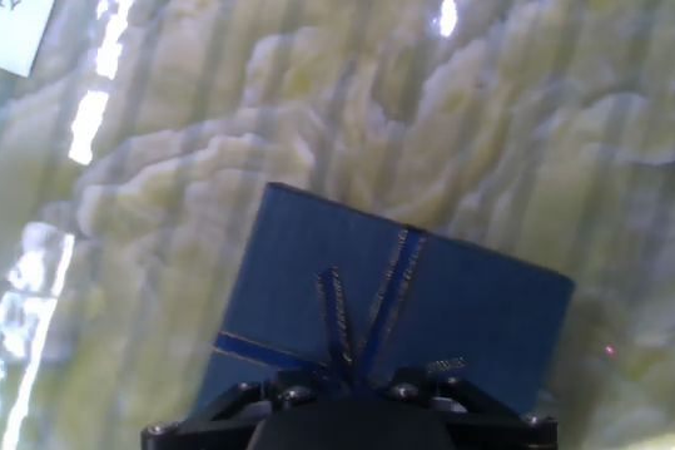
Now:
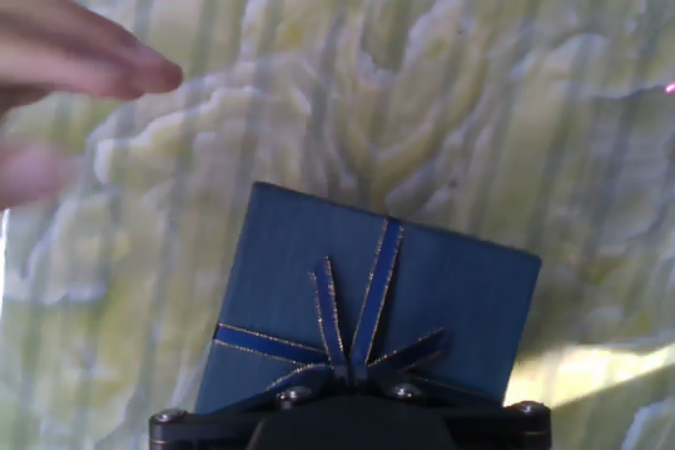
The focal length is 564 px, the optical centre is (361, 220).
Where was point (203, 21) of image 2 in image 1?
[206, 65]
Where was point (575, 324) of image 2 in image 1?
[608, 427]
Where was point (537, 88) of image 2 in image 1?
[566, 149]
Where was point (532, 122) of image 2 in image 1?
[560, 186]
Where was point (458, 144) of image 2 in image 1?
[475, 206]
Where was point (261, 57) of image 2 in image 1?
[265, 103]
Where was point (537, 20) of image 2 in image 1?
[566, 76]
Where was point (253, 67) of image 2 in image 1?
[256, 113]
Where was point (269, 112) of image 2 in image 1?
[269, 162]
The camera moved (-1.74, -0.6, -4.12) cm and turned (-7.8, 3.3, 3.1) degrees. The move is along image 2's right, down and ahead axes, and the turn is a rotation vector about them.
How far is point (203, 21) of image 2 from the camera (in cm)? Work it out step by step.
Same point in image 1: (206, 65)
Lens distortion: small
Without the rotation = (206, 65) rotated by (7.8, -3.3, -3.1) degrees = (151, -15)
Shift in x = 151 − 203 = -52 px
Pixels from centre = 151 − 361 = -210 px
Depth = (focal length × move right − pixels from centre × move ahead) / shift = (564 × (-1.74) − (-210) × (-4.12)) / (-52) = (-981.36 − 865.2) / (-52) = -1846.56 / (-52) = 35.5 cm
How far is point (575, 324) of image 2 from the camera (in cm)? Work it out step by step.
Same point in image 1: (608, 427)
Lens distortion: small
Without the rotation = (608, 427) rotated by (7.8, -3.3, -3.1) degrees = (570, 328)
Shift in x = 570 − 575 = -5 px, too small to triangulate
Depth ≈ 39.2 cm
